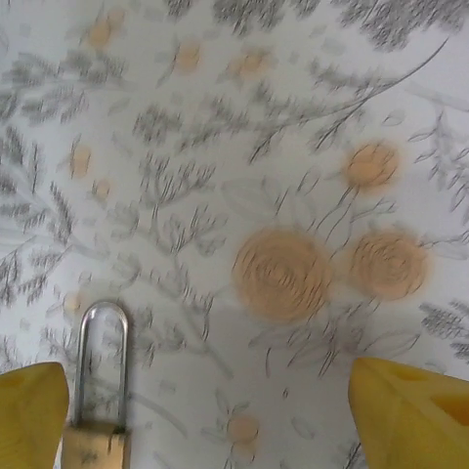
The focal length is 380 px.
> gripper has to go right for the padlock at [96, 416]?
No
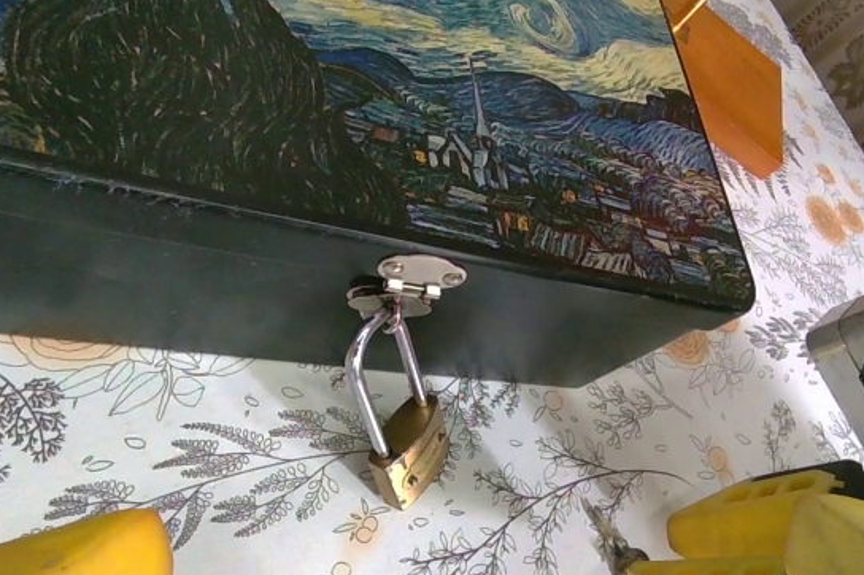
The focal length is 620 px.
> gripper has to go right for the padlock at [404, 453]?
No
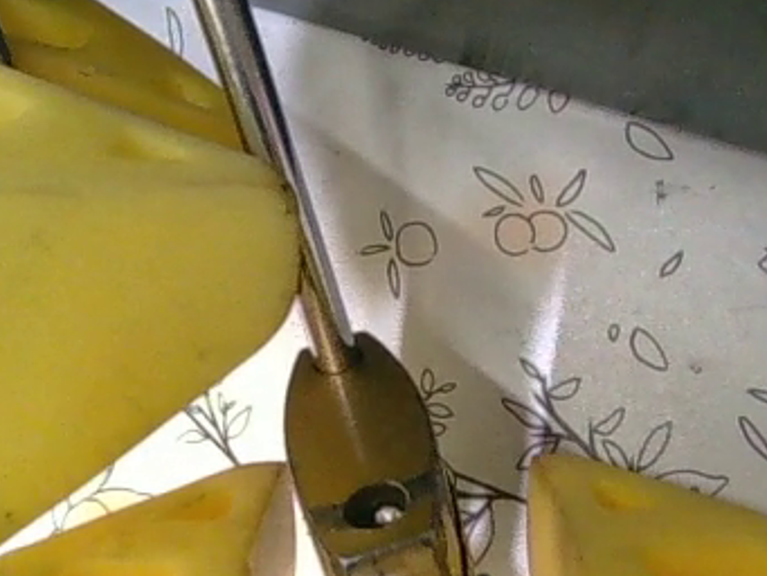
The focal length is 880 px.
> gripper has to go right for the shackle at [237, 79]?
No
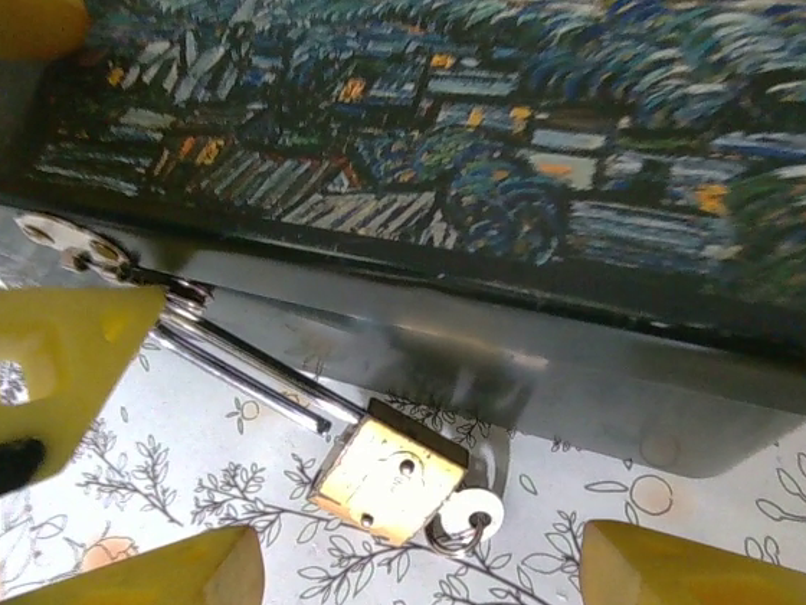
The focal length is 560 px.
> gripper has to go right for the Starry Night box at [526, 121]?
Yes
